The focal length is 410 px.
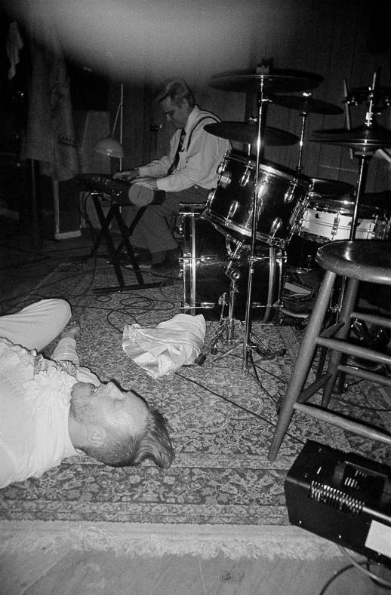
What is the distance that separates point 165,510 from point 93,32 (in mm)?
5123

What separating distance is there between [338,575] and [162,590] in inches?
19.3

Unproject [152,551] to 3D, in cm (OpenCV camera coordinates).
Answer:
(-12, 74, 118)

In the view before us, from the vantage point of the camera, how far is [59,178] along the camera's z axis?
415 centimetres

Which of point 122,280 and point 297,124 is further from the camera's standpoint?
point 297,124

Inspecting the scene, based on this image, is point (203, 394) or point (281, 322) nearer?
point (203, 394)

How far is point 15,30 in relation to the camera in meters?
3.67

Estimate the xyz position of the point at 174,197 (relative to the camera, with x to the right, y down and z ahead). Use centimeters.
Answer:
(-18, -87, 354)

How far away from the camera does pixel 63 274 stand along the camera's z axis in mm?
3449

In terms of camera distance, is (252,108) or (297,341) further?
(252,108)

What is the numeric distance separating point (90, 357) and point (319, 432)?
123cm

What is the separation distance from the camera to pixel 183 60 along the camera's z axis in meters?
4.70

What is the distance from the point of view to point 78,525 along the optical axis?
125 cm

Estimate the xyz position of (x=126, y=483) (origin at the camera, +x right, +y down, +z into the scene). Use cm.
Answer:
(-24, 65, 142)

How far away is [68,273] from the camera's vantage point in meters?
3.49

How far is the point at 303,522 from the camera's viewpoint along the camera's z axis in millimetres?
1192

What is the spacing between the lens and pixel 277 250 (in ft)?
7.53

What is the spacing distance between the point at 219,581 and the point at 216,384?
3.32ft

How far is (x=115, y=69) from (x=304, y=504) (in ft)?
17.5

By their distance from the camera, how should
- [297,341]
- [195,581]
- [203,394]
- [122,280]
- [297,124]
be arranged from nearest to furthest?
[195,581], [203,394], [297,341], [122,280], [297,124]

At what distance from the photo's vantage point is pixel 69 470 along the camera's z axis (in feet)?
4.81

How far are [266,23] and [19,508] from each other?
4.35m

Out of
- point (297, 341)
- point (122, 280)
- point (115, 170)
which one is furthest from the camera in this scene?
point (115, 170)
